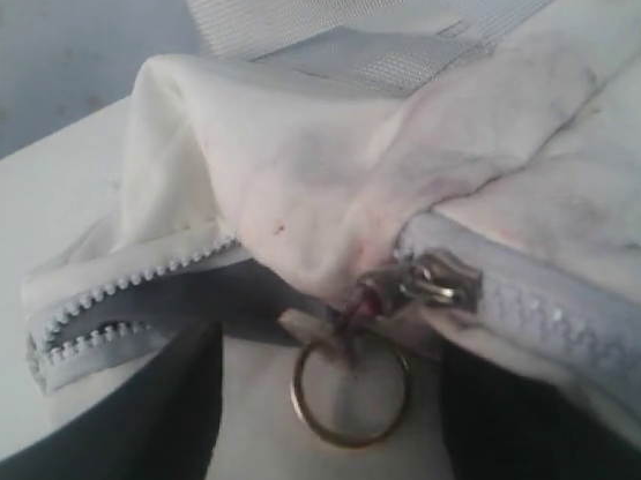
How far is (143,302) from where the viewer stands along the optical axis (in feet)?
0.496

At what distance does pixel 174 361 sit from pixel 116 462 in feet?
0.089

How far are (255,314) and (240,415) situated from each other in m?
0.027

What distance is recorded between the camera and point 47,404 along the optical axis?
0.482 ft

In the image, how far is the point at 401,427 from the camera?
14.5 centimetres

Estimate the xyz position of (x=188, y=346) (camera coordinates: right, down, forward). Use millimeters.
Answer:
(-23, 18, 101)

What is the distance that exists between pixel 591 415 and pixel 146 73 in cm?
13.8

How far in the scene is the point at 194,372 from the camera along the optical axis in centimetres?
9.6

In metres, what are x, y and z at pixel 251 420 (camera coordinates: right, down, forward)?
(-0.018, 0.046, 0.150)

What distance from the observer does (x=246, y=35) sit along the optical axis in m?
0.183

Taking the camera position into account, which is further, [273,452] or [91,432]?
[273,452]

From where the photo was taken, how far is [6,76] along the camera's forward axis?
0.855 feet

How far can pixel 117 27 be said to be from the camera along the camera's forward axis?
279 mm

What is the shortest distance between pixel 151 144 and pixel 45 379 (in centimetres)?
6.7

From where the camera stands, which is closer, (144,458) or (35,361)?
(144,458)

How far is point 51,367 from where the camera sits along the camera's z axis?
0.148m

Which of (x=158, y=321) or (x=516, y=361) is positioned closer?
(x=516, y=361)

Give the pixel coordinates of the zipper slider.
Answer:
[432,280]
